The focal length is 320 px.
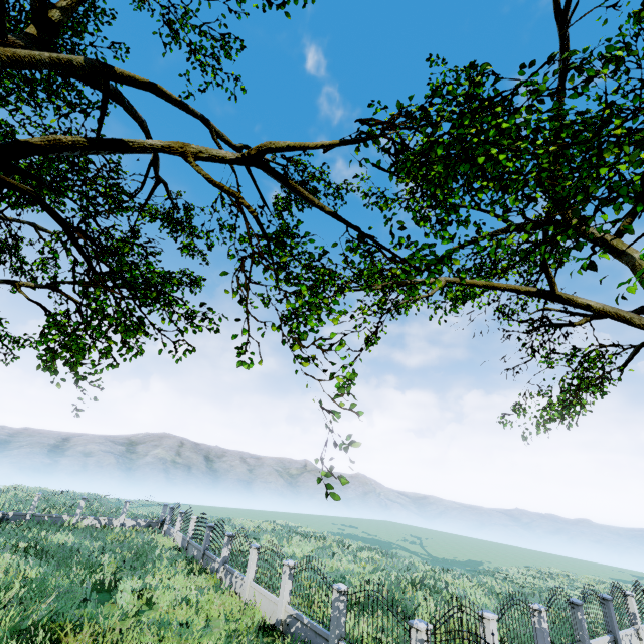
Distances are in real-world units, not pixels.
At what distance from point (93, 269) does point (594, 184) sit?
11702 millimetres

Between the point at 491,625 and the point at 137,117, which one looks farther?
the point at 137,117

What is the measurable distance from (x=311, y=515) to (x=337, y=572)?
55.1 meters

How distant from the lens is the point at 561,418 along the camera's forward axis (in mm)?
17578

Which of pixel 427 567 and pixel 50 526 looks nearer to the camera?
pixel 50 526

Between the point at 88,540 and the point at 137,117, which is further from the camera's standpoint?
the point at 88,540

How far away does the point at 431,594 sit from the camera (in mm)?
18141

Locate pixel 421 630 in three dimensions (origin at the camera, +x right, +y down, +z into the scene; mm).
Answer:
(2479, 7715, 8055)

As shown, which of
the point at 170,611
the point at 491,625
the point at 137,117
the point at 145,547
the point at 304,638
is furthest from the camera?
the point at 145,547

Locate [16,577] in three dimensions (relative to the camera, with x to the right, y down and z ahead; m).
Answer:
(-12.89, 10.77, 13.59)

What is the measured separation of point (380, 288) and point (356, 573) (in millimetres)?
19685

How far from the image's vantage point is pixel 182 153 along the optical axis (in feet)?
23.9

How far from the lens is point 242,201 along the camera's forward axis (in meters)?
7.04

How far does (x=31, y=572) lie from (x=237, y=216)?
18.3 m

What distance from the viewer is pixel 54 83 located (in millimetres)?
13953

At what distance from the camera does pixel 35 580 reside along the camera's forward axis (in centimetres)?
1295

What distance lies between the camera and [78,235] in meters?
8.69

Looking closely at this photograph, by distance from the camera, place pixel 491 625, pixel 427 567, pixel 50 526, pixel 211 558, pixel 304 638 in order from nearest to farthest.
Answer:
pixel 491 625
pixel 304 638
pixel 211 558
pixel 50 526
pixel 427 567

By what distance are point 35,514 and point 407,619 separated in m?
27.3

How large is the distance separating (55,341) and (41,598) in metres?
10.6

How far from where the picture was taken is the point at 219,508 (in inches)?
2361

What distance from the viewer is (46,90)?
12.5m

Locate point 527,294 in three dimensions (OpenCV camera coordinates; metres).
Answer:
(9.95, -1.34, 15.57)
